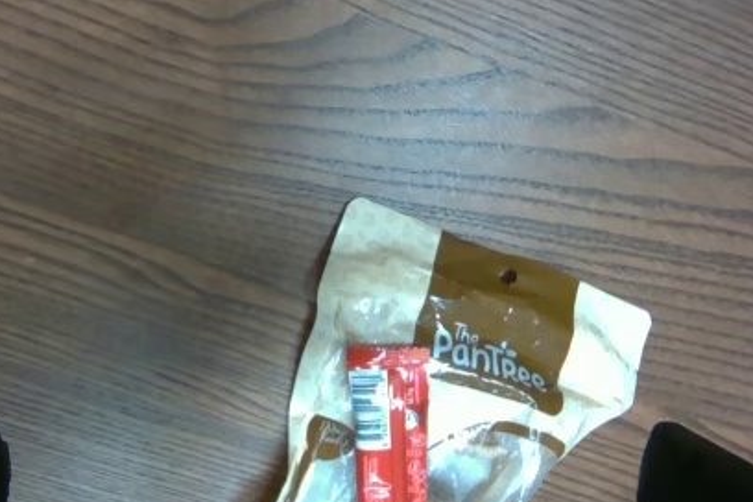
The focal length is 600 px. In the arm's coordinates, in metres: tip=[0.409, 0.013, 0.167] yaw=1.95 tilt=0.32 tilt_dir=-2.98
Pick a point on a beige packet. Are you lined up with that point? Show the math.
Beige packet: at (532, 336)
Going straight down, the gripper lands at: (284, 265)
Error right in the image ≈ 0.106 m
Error up in the image ≈ -0.027 m
Image right, in the arm's axes = (cos(yaw), sin(yaw)) = (cos(1.95), sin(1.95)) = (-0.370, 0.929)
Image up, in the arm's axes = (-sin(yaw), cos(yaw)) = (-0.929, -0.370)
Move = error right × image right + error up × image up = 0.106 × (-0.370, 0.929) + (-0.027) × (-0.929, -0.370) = (-0.014, 0.108) m
New position = tip + move = (0.409, 0.013) + (-0.014, 0.108) = (0.395, 0.121) m
Length of the move = √((-0.014)² + 0.108²) = 0.109 m
Lined up (within 0.02 m)? 0.109 ≥ 0.02, so no
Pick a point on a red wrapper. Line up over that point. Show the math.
Red wrapper: at (384, 368)
Going straight down, the gripper lands at: (284, 265)
Error right in the image ≈ 0.040 m
Error up in the image ≈ -0.037 m
Image right, in the arm's axes = (cos(yaw), sin(yaw)) = (cos(1.95), sin(1.95)) = (-0.370, 0.929)
Image up, in the arm's axes = (-sin(yaw), cos(yaw)) = (-0.929, -0.370)
Move = error right × image right + error up × image up = 0.040 × (-0.370, 0.929) + (-0.037) × (-0.929, -0.370) = (0.020, 0.051) m
New position = tip + move = (0.409, 0.013) + (0.020, 0.051) = (0.429, 0.064) m
Length of the move = √(0.020² + 0.051²) = 0.055 m
Already lined up (within 0.02 m)? 0.055 ≥ 0.02, so no
